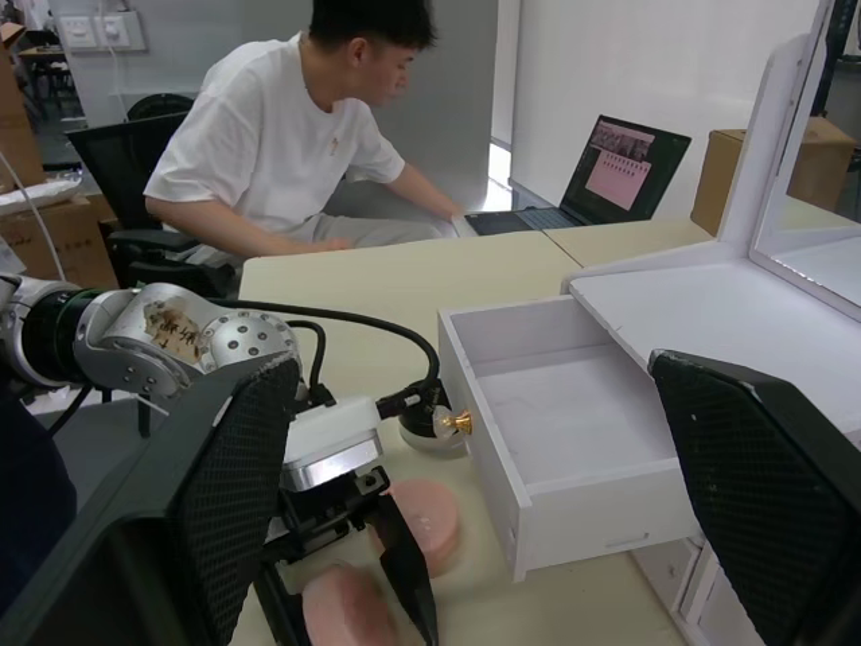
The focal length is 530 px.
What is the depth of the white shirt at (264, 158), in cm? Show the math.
Actual size ≈ 30.3 cm
Opposite edges: (202, 92), (316, 214)
Apparent size = √((316 − 202)² + (214 − 92)²) = 167 px
Distance from the camera = focal length × actual size / apparent size = 530 × 30.3 / 167 = 96.2 cm
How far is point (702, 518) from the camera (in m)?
0.088
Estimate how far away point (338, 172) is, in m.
1.102
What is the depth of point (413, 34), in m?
0.869
